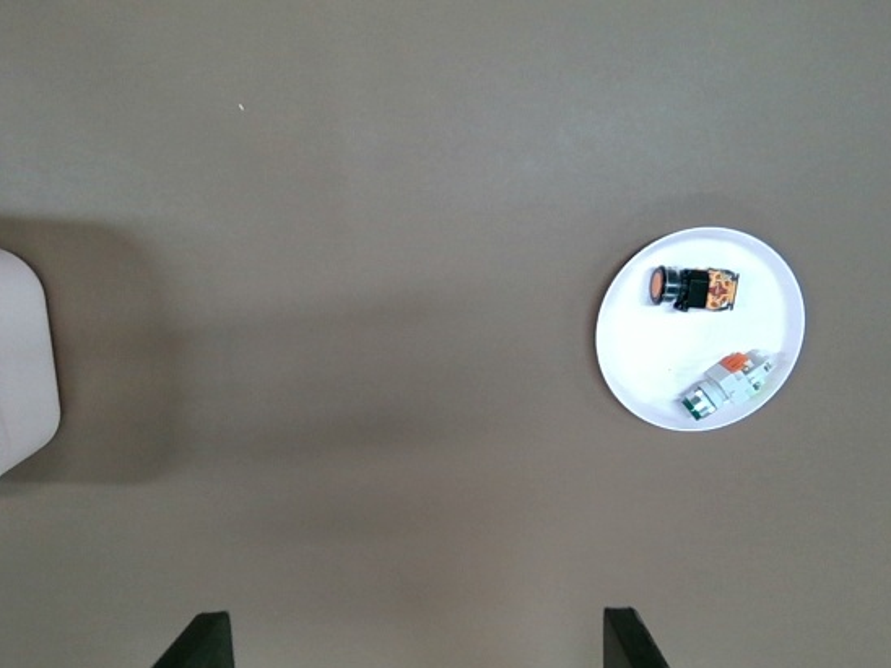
Need depth of the white plate from the camera. Answer in centimetres. Just the number.
=> 58.0
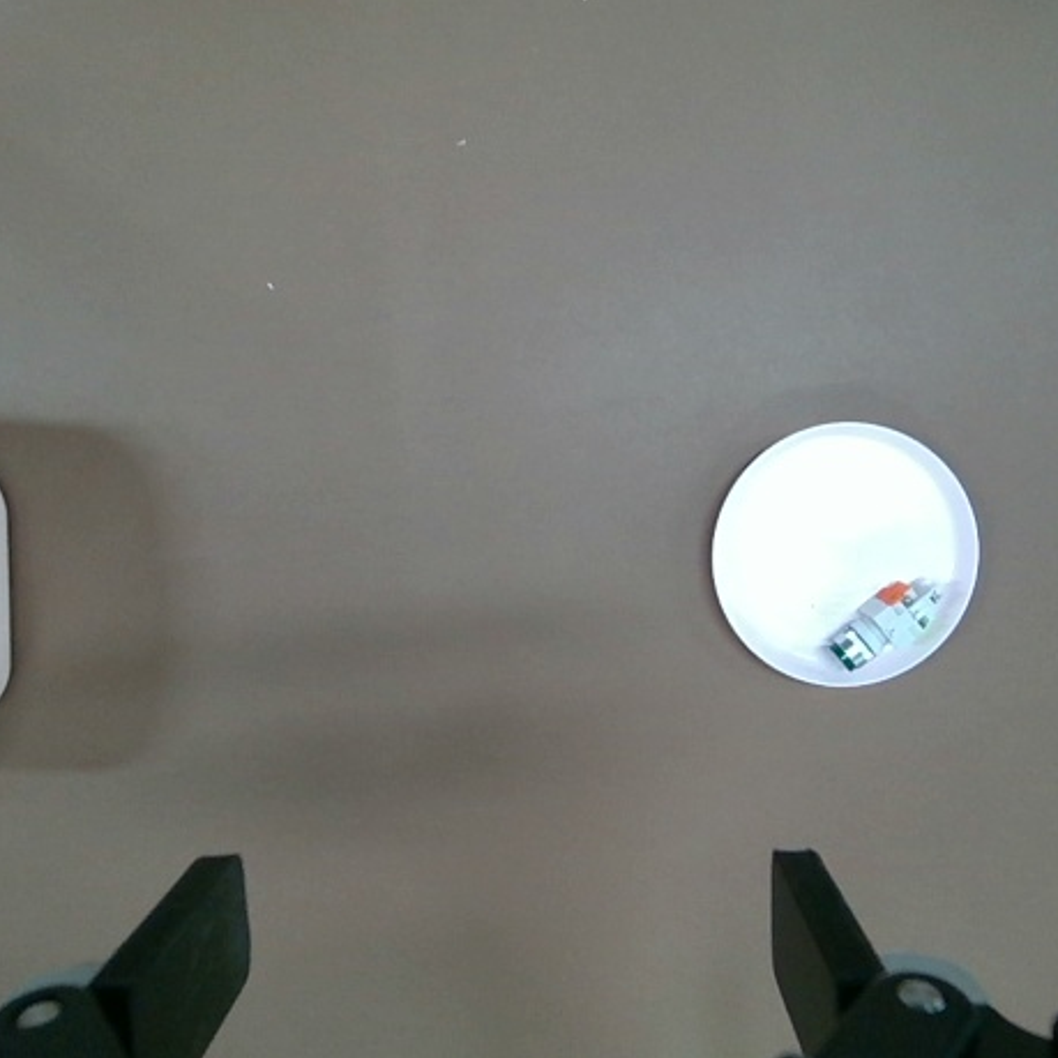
Need depth of the white plate from the camera. Answer in centimetres. Just the number.
=> 62.9
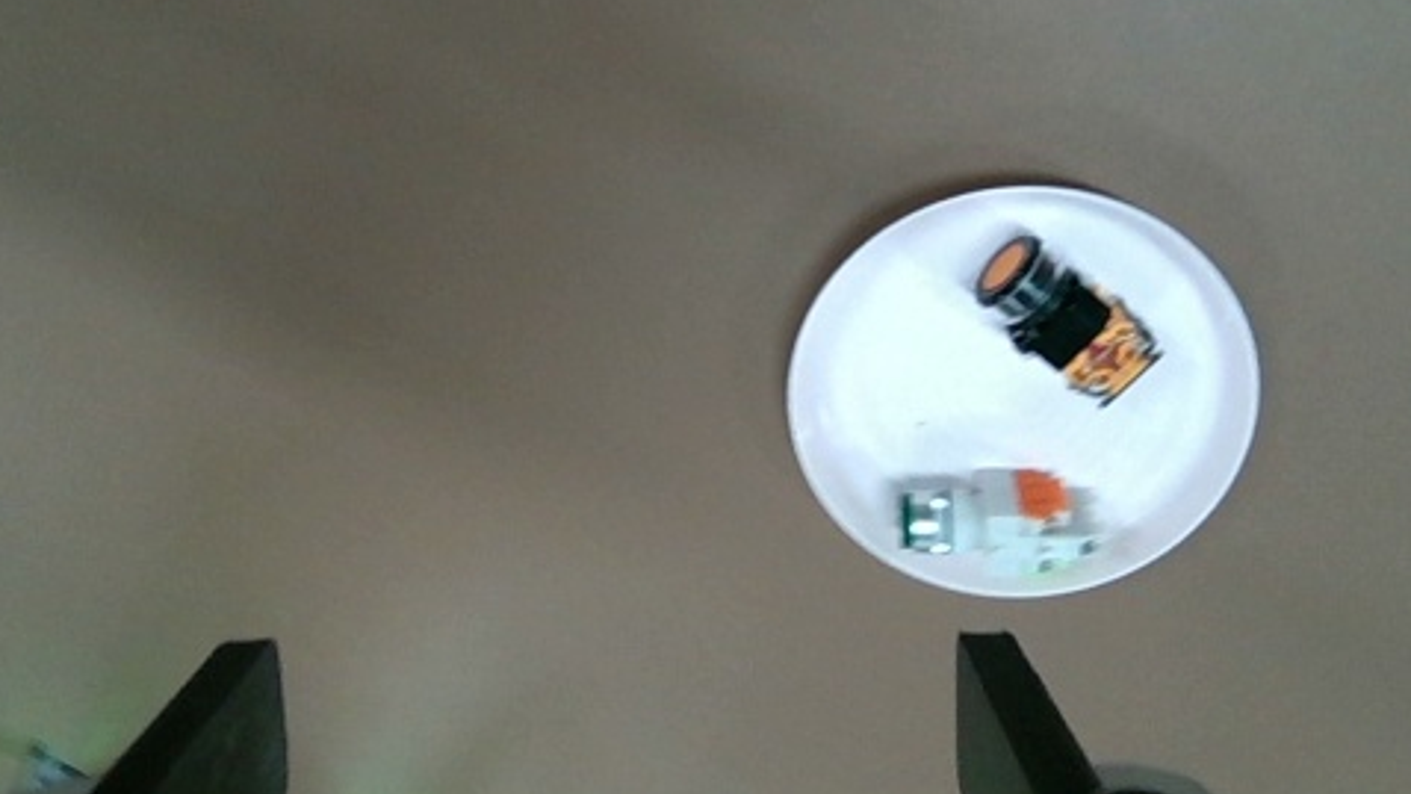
Need depth of the white plate from the camera. Answer in centimetres. Just the number.
=> 48.2
